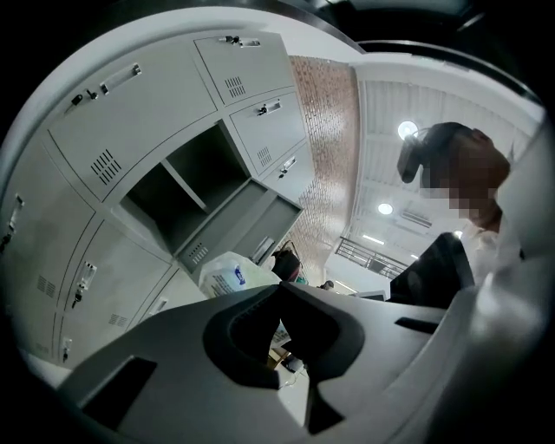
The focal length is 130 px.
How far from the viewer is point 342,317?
5.3 cm

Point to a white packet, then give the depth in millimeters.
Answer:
(230,278), 153 millimeters

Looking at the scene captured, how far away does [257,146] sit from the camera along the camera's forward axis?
19.47 inches

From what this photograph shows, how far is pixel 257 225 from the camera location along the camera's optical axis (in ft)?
1.489

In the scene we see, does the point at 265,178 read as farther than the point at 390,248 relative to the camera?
No

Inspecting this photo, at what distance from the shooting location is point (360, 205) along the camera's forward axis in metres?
4.685

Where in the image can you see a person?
(487, 253)

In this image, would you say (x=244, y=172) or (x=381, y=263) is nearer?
(x=244, y=172)

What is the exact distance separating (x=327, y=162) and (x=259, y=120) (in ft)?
5.843

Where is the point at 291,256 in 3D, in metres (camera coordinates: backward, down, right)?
(-1.256, 0.347, 0.127)

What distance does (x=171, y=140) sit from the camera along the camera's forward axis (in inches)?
10.54

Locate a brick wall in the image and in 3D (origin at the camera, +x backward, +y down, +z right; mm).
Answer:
(326, 146), at (-1734, -1104, 708)

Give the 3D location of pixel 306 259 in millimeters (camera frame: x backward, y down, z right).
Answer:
(-2744, 844, 601)

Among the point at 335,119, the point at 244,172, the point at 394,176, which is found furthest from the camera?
the point at 394,176

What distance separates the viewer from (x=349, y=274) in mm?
4105

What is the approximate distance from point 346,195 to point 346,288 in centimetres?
345.2

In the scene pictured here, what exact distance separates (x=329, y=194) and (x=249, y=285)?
2.595 meters

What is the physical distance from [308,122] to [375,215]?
4776 millimetres

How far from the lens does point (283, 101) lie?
479 mm

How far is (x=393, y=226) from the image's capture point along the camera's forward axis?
4.052m
